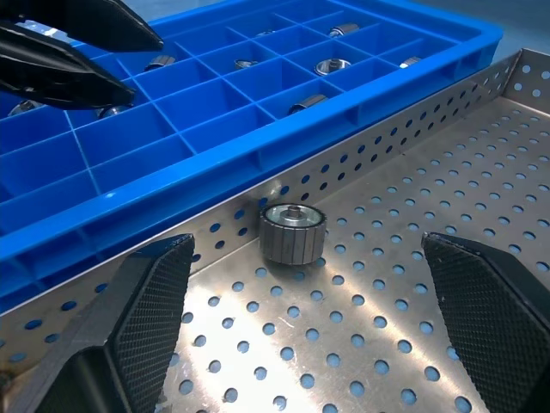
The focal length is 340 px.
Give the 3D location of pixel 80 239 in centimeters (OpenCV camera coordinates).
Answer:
(-9.1, 1.6, 16.1)

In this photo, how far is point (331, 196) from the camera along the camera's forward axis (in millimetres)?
244

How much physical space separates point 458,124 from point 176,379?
0.298 m

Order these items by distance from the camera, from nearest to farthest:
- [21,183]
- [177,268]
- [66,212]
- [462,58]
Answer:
[177,268] < [66,212] < [21,183] < [462,58]

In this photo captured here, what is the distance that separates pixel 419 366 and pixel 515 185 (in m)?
0.165

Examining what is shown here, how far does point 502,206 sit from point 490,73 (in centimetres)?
12.8

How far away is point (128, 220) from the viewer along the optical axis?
0.171 metres

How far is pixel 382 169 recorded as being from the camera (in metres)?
0.262

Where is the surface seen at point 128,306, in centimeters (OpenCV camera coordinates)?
(-2.7, 1.9, 6.3)

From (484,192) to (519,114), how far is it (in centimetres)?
12.4

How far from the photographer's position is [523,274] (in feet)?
0.230

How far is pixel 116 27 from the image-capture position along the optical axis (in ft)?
0.640

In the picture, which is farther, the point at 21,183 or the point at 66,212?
the point at 21,183

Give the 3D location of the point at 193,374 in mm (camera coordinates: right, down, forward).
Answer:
(-38, 83, 167)

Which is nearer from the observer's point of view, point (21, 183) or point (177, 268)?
point (177, 268)

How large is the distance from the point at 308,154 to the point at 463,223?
4.48 inches

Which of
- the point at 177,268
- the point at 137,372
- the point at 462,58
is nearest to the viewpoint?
the point at 137,372

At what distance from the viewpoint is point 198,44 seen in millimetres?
374

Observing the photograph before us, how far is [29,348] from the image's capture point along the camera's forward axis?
16.2 centimetres

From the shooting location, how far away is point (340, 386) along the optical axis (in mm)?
160

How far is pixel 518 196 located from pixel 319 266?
15.8 centimetres

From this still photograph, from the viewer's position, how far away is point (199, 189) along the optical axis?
189 mm

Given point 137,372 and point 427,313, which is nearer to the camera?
point 137,372
